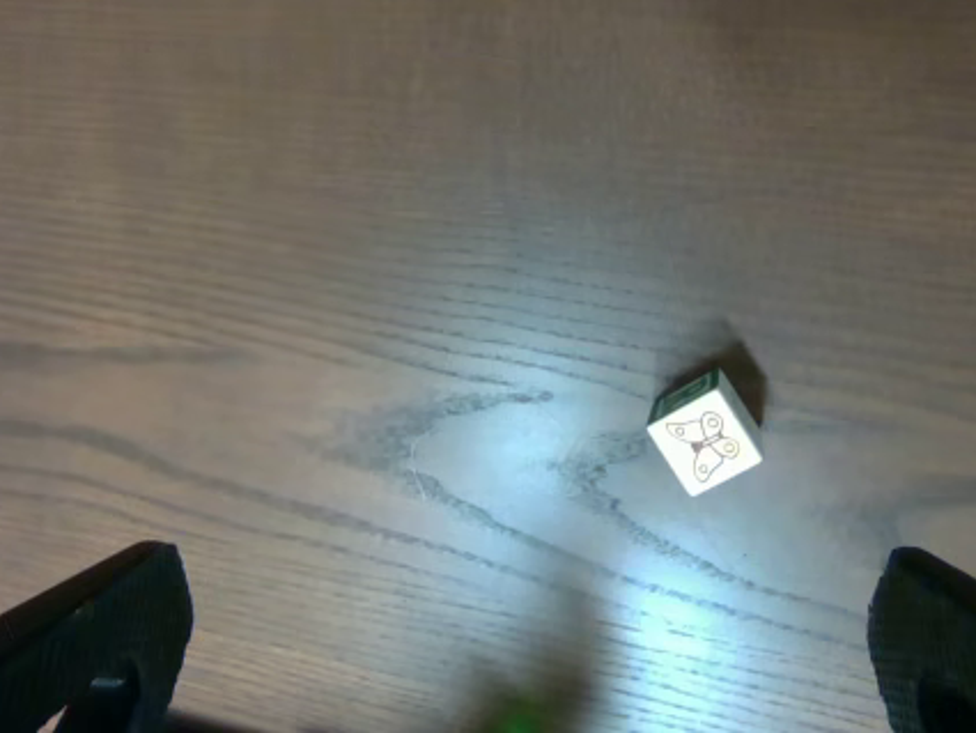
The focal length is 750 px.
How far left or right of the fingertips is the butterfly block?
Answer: 6.4 cm right.
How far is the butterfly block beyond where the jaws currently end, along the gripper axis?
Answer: Roughly 14.8 cm.
